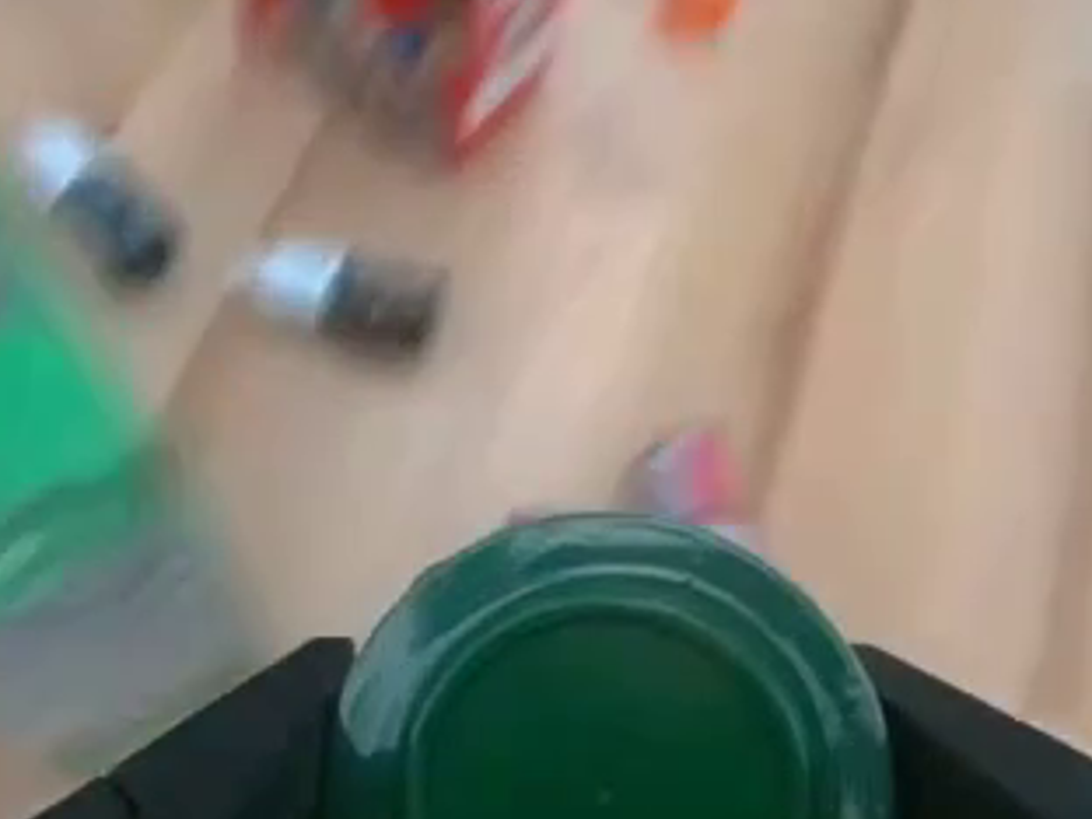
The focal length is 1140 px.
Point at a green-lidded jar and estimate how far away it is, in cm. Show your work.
Pixel: (607, 782)
Opposite edges: (330, 806), (890, 806)
Span in the image = 890 − 330 = 560 px
True span ≈ 4.3 cm
Distance from the camera = focal length × true span ÷ span in the image = 1140 × 4.3 ÷ 560 = 8.8 cm
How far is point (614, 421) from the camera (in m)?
0.273
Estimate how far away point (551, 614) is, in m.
0.088
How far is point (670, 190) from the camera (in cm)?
30.2
